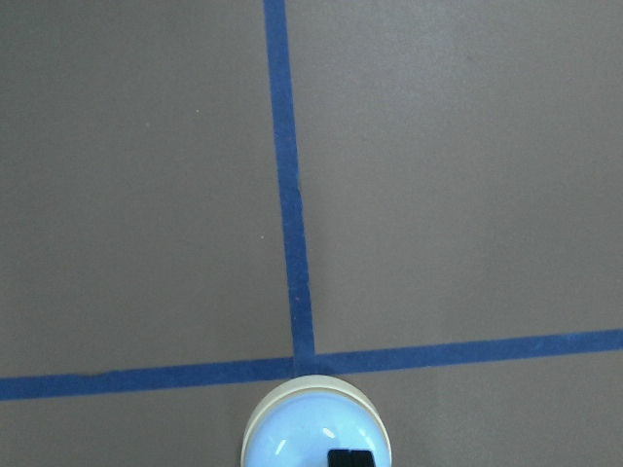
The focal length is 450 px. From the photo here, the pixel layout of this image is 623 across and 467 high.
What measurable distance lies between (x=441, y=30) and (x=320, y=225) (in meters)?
0.11

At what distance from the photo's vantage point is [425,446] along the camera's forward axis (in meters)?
0.21

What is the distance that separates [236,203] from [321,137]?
0.166 ft

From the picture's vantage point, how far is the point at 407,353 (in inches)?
8.25

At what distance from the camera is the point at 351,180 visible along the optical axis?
21.1 centimetres

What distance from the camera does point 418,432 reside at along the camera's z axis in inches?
8.21

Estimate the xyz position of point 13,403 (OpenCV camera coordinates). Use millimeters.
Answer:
(-135, 77, 201)

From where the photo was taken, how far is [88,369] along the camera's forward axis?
0.20 m

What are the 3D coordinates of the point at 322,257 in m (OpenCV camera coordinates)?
(0.005, 0.012, 0.209)

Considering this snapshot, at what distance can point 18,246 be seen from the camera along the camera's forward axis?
0.20 meters

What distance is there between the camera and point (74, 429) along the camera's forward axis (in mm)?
202

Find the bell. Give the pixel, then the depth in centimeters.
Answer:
(307, 424), 17.8 centimeters

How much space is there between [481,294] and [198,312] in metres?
0.13

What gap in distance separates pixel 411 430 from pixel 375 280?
0.07 m

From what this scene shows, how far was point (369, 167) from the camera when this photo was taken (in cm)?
21.1
